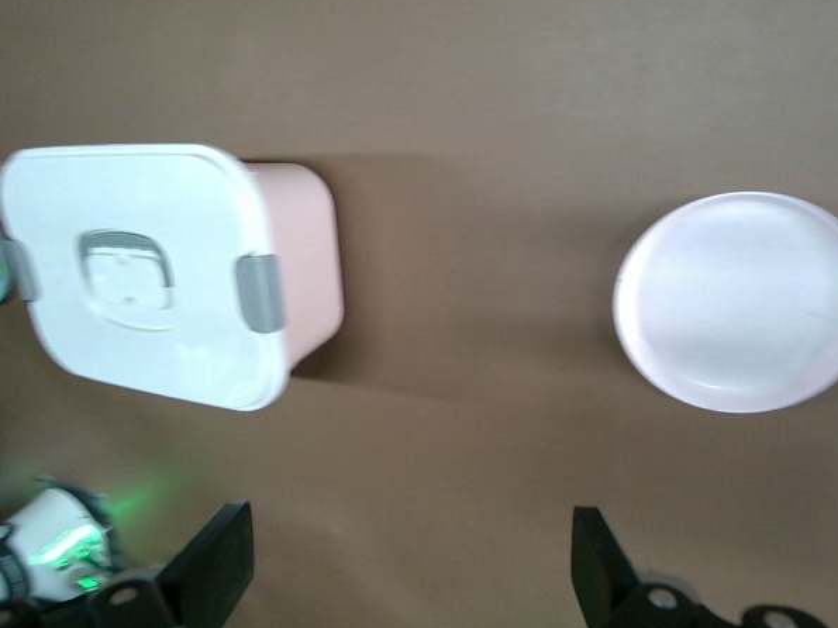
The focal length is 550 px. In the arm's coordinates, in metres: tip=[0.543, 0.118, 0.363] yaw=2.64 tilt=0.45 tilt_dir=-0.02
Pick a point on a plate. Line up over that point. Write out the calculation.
Plate: pixel (747, 296)
Where the gripper would land: (600, 266)
Gap right in the picture ≈ 0.120 m
Gap up in the picture ≈ -0.014 m
Picture right, in the arm's axes = (cos(yaw), sin(yaw)) = (cos(2.64), sin(2.64)) = (-0.877, 0.481)
Picture up, in the arm's axes = (-sin(yaw), cos(yaw)) = (-0.481, -0.877)
Move = gap right × picture right + gap up × picture up = 0.120 × (-0.877, 0.481) + (-0.014) × (-0.481, -0.877) = (-0.099, 0.070) m
Goal = tip + move = (0.543, 0.118) + (-0.099, 0.070) = (0.444, 0.188) m
Distance to move = √((-0.099)² + 0.070²) = 0.121 m
Lined up before the move (within 0.02 m)? 0.121 ≥ 0.02, so no
